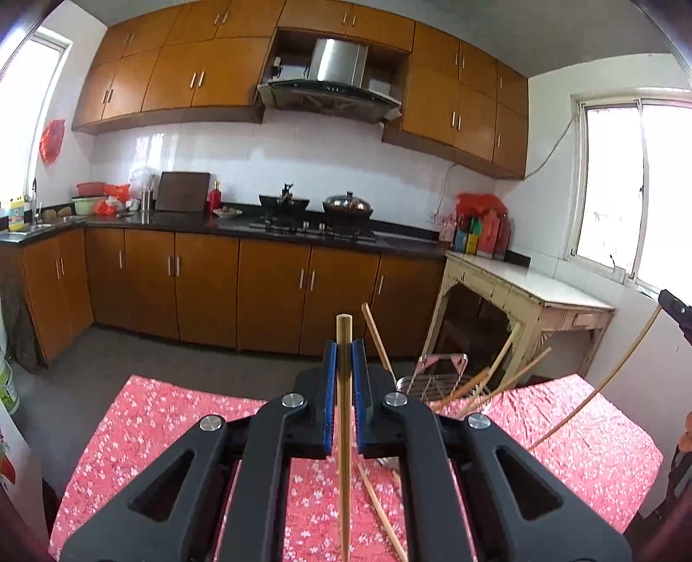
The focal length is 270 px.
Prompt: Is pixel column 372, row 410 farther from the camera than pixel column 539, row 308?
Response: no

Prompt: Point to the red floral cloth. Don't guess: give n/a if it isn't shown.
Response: column 164, row 432

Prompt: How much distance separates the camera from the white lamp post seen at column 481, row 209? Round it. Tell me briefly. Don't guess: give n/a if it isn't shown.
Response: n/a

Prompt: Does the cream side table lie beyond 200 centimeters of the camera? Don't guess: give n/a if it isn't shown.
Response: no

